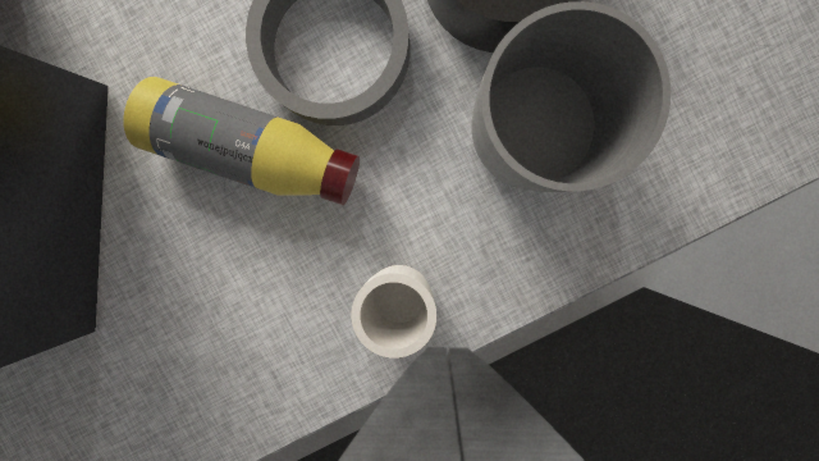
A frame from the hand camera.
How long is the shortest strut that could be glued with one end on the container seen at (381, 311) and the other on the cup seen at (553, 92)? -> 71 millimeters
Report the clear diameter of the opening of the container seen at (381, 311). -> 36 millimeters
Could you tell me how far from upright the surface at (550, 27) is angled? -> 1°
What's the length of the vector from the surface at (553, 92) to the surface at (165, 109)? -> 221 millimeters
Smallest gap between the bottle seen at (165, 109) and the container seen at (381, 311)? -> 44 millimeters
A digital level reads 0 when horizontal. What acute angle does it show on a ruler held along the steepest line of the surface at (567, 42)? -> 88°
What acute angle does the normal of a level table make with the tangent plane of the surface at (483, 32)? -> 0°
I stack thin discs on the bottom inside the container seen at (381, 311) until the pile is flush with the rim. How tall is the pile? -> 47 millimeters
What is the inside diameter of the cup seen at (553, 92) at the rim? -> 76 millimeters
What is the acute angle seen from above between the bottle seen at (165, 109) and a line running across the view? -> 18°
